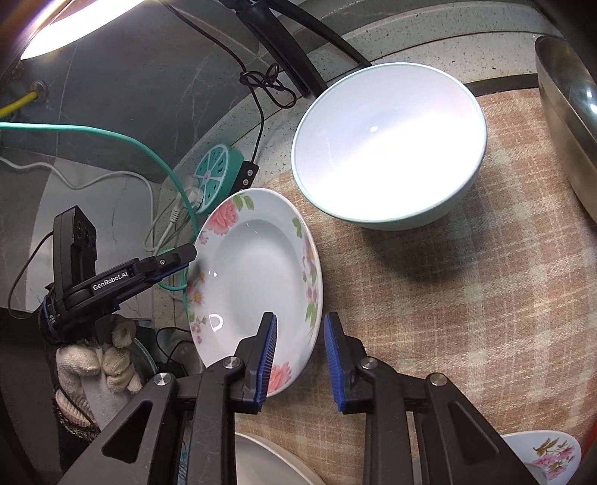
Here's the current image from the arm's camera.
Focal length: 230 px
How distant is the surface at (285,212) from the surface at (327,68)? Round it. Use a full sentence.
Measured in 3D, the distance from the surface at (327,68) to the surface at (285,212) is 0.22 m.
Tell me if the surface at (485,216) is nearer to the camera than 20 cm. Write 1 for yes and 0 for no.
1
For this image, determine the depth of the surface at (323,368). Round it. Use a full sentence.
Measured from the camera, the surface at (323,368) is 0.16 m away.
